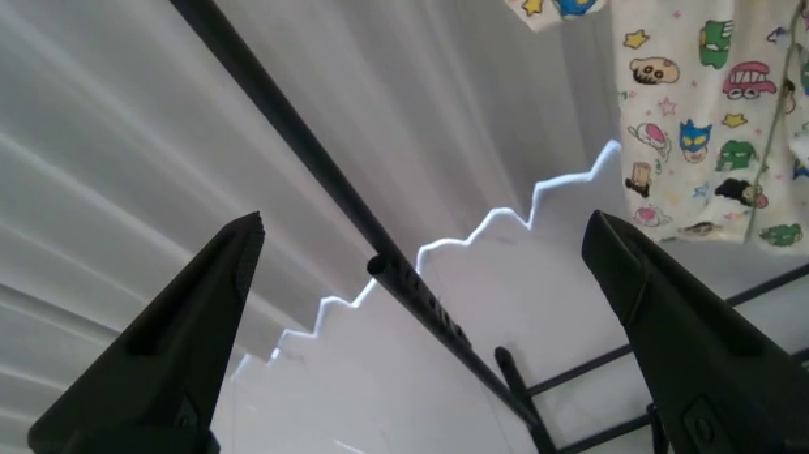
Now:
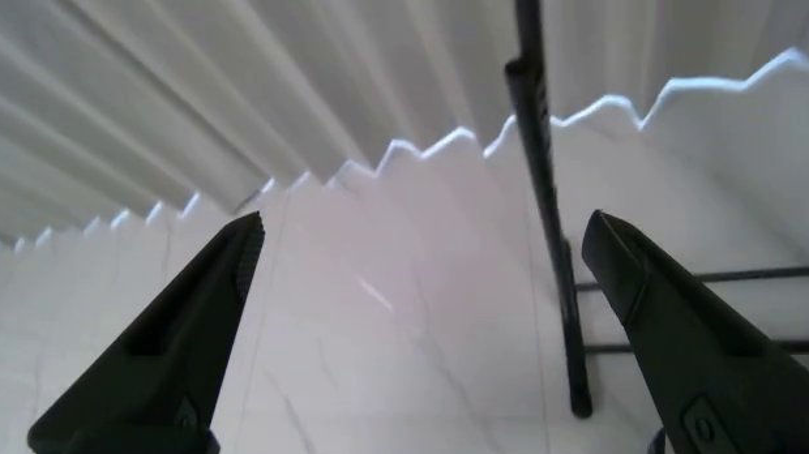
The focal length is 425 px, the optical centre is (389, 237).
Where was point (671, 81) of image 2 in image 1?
[537, 184]
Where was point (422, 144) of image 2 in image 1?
[349, 295]
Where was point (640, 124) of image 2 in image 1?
[527, 225]
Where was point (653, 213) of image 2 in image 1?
[566, 299]
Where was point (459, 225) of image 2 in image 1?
[405, 362]
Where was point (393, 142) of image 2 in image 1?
[323, 301]
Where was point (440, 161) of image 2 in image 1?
[370, 306]
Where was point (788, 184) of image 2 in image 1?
[656, 243]
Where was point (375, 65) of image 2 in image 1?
[284, 243]
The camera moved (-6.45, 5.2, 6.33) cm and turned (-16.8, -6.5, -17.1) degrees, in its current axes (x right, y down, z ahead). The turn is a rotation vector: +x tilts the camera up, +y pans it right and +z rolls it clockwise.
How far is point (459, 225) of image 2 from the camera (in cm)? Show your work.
In image 1: (405, 362)
Lens distortion: small
Corrected for the turn = (405, 362) rotated by (16.8, 6.5, 17.1) degrees = (433, 242)
Parallax in x = 433 - 459 = -26 px
Pixels from centre = 433 - 389 = 44 px
Depth = (focal length * move right - pixels from centre * move ahead) / parallax = (425 * (-6.45) - 44 * 6.33) / (-26) = (-2741.25 - 278.52) / (-26) = -3019.77 / (-26) = 116.1 cm
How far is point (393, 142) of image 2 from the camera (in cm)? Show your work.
In image 1: (323, 301)
Lens distortion: small
Corrected for the turn = (323, 301) rotated by (16.8, 6.5, 17.1) degrees = (374, 162)
Parallax in y = 162 - 142 = 20 px
Pixels from centre = 162 - 237 = -75 px
Depth = (focal length * move down - pixels from centre * move ahead) / parallax = (425 * 5.2 - (-75) * 6.33) / 20 = (2210 - (-474.75)) / 20 = 2684.75 / 20 = 134.2 cm
